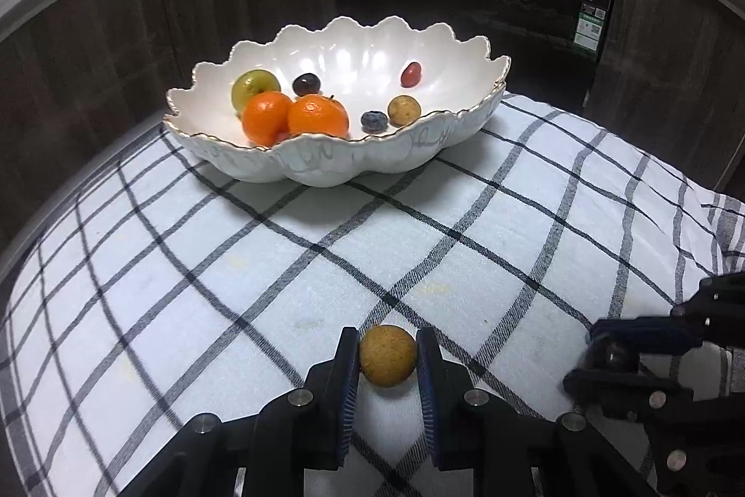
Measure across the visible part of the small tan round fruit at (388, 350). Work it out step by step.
True span ≈ 2.3 cm
Edges: (388, 324), (388, 387)
Span in the image = 387 − 324 = 63 px
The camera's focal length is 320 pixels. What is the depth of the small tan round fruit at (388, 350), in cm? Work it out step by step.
Distance from the camera = focal length × true span / span in the image = 320 × 2.3 / 63 = 11.7 cm
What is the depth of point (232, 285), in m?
0.168
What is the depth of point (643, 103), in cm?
38.1
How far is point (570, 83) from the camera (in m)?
0.457
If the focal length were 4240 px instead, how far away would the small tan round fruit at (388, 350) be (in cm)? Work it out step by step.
Distance from the camera = focal length × true span / span in the image = 4240 × 2.3 / 63 = 154.8 cm
